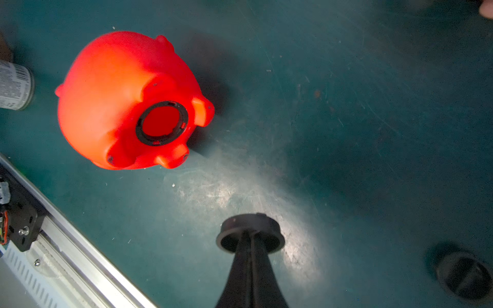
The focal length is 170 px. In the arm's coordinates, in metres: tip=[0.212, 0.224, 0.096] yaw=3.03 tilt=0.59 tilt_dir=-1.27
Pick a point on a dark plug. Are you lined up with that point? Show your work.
Dark plug: at (249, 223)
Spot straight below the gripper: (268, 204)
Offset right in the image ≈ 0.002 m
Offset up in the image ≈ 0.012 m (as if seen from straight overhead; perspective puts the point's pixel below the landing spot)
Image right, in the arm's axes = (cos(yaw), sin(yaw)) = (cos(3.03), sin(3.03)) = (-0.994, 0.111)
Image up, in the arm's axes = (-sin(yaw), cos(yaw)) = (-0.111, -0.994)
Move = offset right × image right + offset up × image up = 0.002 × (-0.994, 0.111) + 0.012 × (-0.111, -0.994) = (-0.003, -0.012) m
New position = tip + move = (0.212, 0.224) + (-0.003, -0.012) = (0.209, 0.212) m
Length of the move = √((-0.003)² + (-0.012)²) = 0.012 m
Lined up (within 0.02 m)? 0.012 < 0.02, so yes
